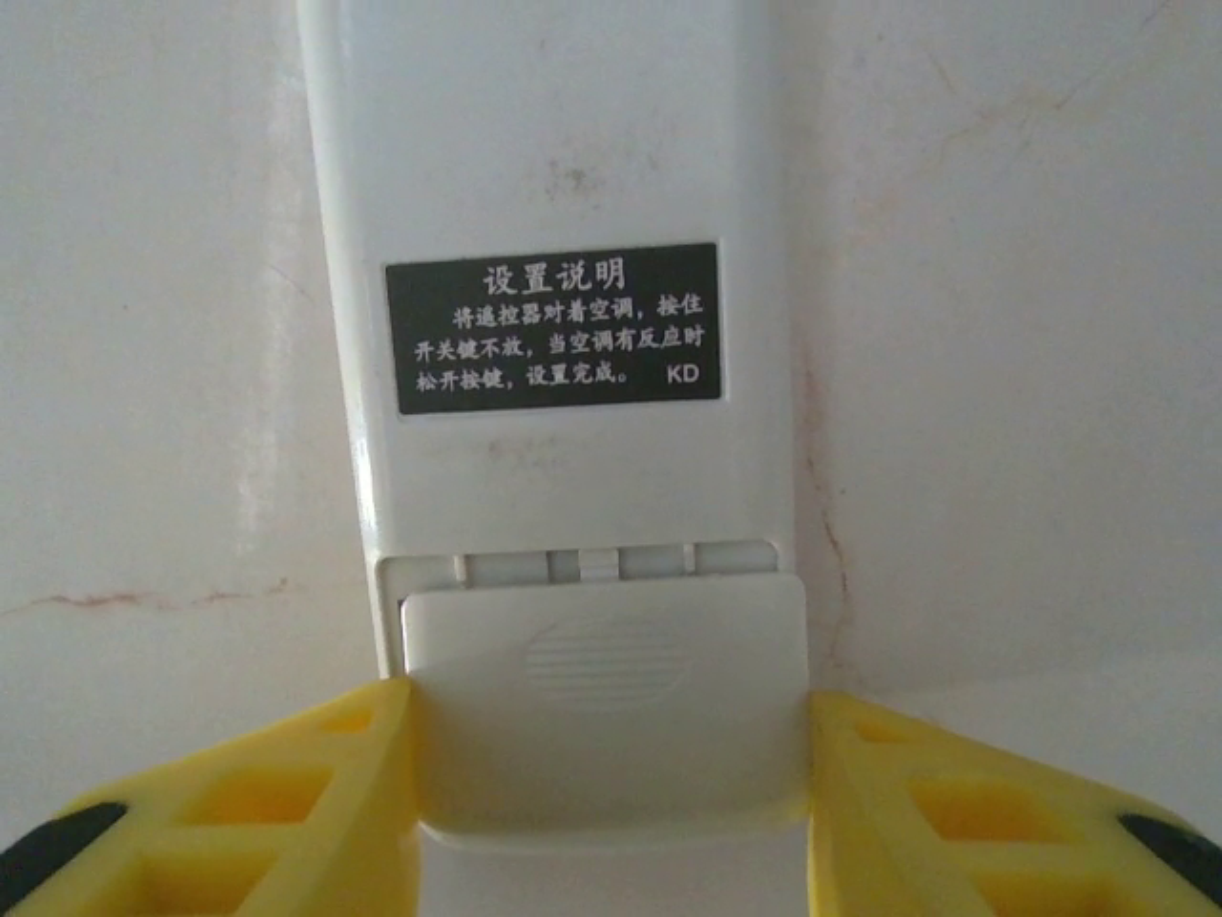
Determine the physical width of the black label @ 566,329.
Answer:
1.7 centimeters
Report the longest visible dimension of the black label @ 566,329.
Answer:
3.7 centimeters
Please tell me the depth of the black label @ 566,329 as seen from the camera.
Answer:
8.3 centimeters
